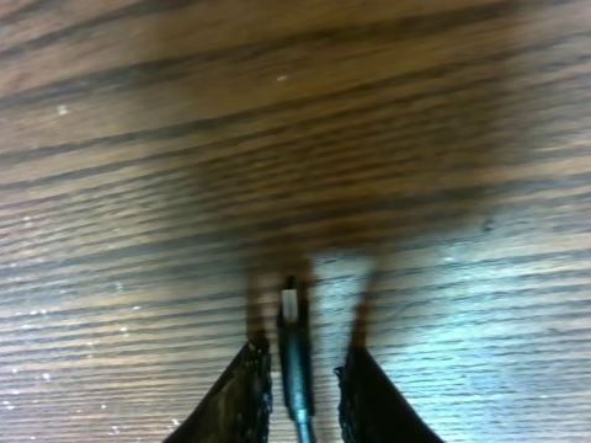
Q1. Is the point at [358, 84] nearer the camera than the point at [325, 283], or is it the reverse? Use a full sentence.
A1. The point at [358, 84] and the point at [325, 283] differ in depth, and the closer of them is the point at [358, 84].

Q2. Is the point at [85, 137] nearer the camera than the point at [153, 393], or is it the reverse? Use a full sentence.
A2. The point at [85, 137] and the point at [153, 393] differ in depth, and the closer of them is the point at [85, 137].

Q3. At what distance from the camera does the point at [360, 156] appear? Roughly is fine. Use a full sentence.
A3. The photo places the point at [360, 156] at a depth of 7 centimeters.

